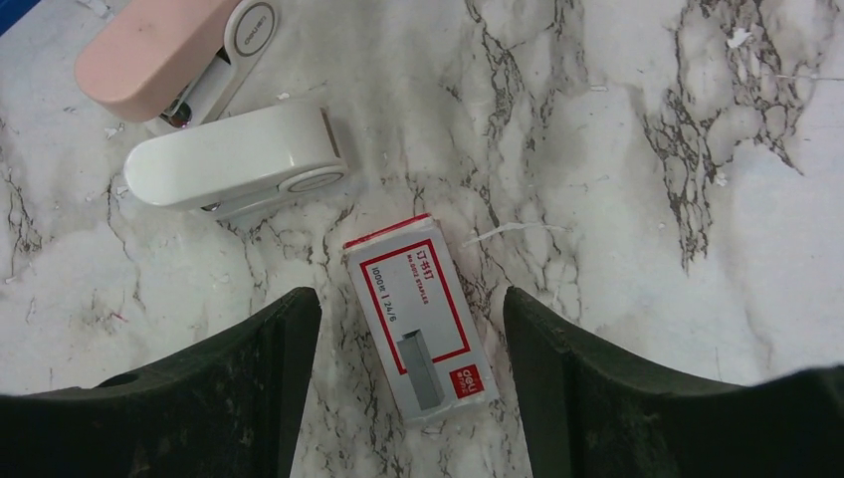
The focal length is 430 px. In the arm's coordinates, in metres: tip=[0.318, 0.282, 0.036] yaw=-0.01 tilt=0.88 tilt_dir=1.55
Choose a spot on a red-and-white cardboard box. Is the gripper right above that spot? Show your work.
Red-and-white cardboard box: at (405, 283)
Where the gripper would land: (409, 294)
Offset right in the image: about -0.002 m
Offset up in the image: about 0.004 m
Image right, in the arm's axes = (cos(yaw), sin(yaw)) = (cos(-0.01), sin(-0.01)) = (1.000, -0.010)
Image up, in the arm's axes = (-sin(yaw), cos(yaw)) = (0.010, 1.000)
Move = offset right * image right + offset up * image up = -0.002 * (1.000, -0.010) + 0.004 * (0.010, 1.000) = (-0.002, 0.004) m
Goal = tip + move = (0.318, 0.282) + (-0.002, 0.004) = (0.316, 0.286) m
Length of the move = sqrt((-0.002)^2 + 0.004^2) = 0.004 m
Lined up (within 0.02 m)? 0.004 < 0.02, so yes
